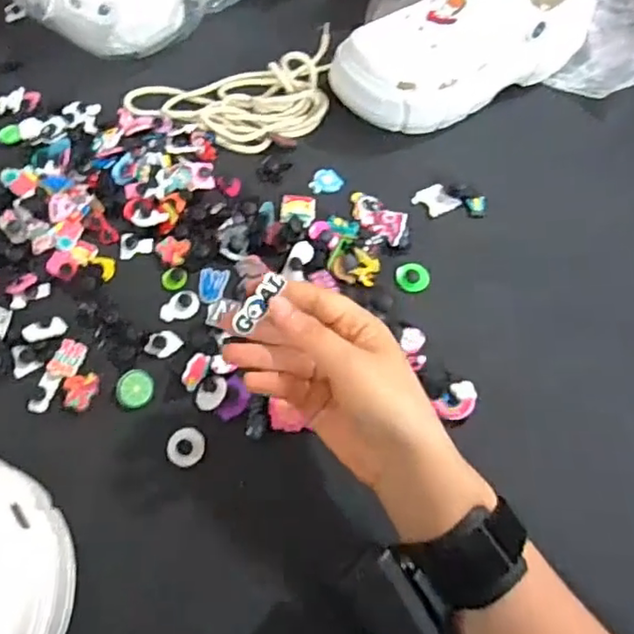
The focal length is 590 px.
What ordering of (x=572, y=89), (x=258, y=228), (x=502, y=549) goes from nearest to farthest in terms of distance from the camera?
(x=502, y=549)
(x=258, y=228)
(x=572, y=89)

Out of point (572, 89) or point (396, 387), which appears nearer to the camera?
point (396, 387)

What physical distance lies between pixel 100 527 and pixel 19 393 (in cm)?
11.1

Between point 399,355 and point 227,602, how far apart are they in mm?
205

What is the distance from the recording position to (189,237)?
1.599 ft

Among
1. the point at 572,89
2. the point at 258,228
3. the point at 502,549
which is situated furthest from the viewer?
the point at 572,89

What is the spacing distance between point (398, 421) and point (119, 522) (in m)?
0.209

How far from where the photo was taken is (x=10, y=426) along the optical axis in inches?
16.37

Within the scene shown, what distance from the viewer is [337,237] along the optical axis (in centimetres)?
48.8

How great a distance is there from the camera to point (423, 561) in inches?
13.23

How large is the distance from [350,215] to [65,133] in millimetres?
281

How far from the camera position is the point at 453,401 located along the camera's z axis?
0.443 m

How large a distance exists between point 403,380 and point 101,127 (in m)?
0.382

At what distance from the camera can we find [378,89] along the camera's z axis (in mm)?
503

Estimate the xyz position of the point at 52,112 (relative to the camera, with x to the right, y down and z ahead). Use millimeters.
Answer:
(-265, -205, 548)

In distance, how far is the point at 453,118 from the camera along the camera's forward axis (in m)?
0.540

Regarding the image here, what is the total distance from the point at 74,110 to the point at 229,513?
397mm

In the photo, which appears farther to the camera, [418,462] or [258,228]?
[258,228]

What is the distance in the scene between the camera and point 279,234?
482 millimetres

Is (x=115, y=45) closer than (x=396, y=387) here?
No

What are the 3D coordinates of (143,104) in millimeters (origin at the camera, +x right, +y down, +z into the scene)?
(-172, -211, 552)

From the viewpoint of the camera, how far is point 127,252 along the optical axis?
483mm

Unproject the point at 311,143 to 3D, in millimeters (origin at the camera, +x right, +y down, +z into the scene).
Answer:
(-5, -163, 543)
